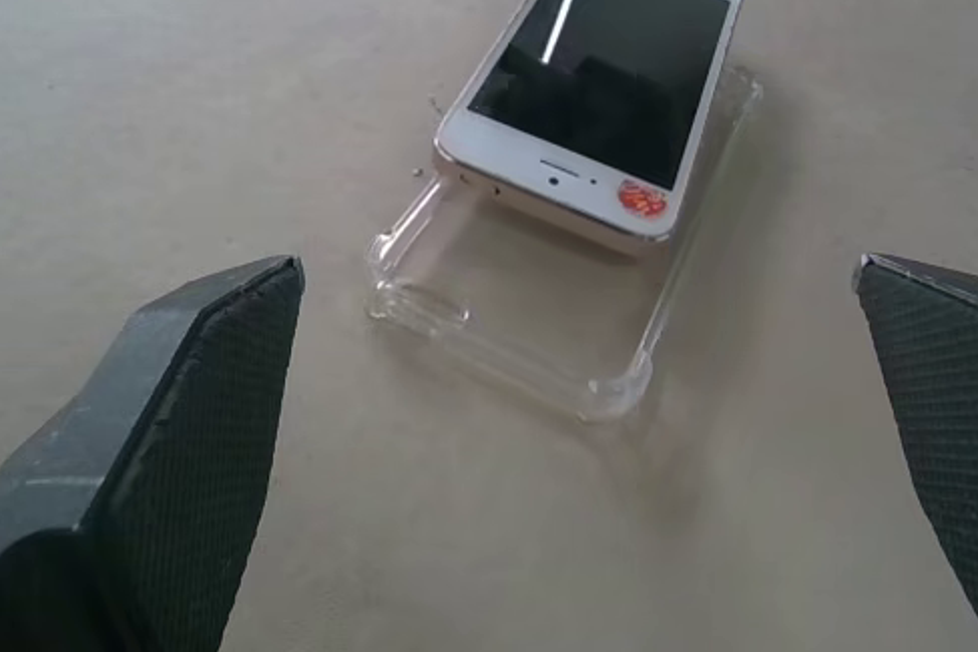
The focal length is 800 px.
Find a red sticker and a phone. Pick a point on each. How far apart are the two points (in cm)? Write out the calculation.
Red sticker: at (639, 199), depth ≈ 17.6 cm
Phone: at (577, 123), depth ≈ 19.0 cm
Gap in the image plane ≈ 2.3 cm
Depth gap = 19.0 - 17.6 = 1.4 cm
Straight-line distance = √(gap in the image plane² + depth gap²) = √(2.3² + 1.4²) = 2.7 cm
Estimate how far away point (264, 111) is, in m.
0.19
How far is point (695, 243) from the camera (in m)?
0.19
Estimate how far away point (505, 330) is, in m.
0.16
